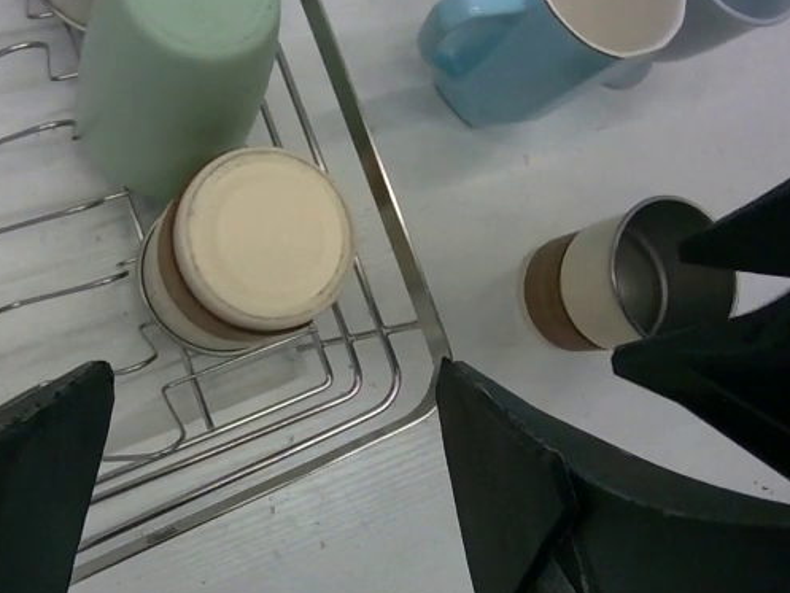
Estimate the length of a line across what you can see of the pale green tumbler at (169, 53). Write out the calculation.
Physical size ~ 6.6 cm
Opposite edges: (87, 31), (268, 81)
Size in the image = sqrt((268 - 87)**2 + (81 - 31)**2) = 188 px
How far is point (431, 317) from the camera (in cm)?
22.7
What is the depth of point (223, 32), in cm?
19.4
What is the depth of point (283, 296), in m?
0.21
